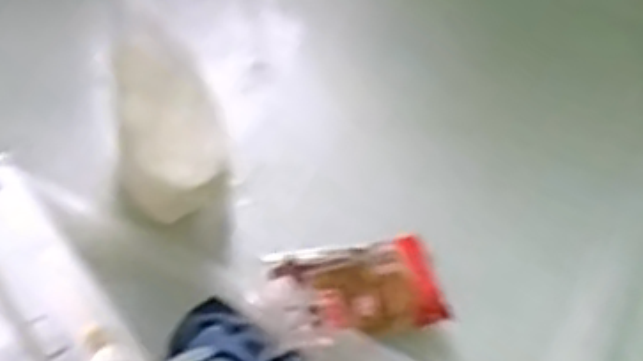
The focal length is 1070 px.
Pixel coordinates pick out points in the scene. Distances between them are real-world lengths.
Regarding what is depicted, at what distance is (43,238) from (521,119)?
0.364 m

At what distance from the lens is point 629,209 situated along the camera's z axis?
72.0cm

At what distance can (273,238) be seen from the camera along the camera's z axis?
663mm

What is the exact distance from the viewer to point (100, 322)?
0.543m

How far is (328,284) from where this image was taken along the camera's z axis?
24.66 inches

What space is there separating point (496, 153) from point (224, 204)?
209 mm

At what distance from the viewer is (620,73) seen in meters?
0.772

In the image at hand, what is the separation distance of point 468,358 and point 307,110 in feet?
0.644

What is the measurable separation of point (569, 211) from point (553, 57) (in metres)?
0.123

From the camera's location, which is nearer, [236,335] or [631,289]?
[236,335]

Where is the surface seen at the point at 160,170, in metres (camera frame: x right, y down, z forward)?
(-0.093, -0.006, 0.611)

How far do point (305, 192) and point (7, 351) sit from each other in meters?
0.237

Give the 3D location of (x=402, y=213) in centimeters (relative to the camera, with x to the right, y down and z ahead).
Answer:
(5.2, 2.1, 71.2)

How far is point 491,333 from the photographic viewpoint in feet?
2.187

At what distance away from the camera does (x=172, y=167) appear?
0.600 meters

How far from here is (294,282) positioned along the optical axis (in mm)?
623

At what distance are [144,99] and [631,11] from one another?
1.203 ft

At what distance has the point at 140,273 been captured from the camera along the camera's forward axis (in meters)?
0.638

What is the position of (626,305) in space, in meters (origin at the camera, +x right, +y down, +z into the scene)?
(0.179, 0.074, 0.668)
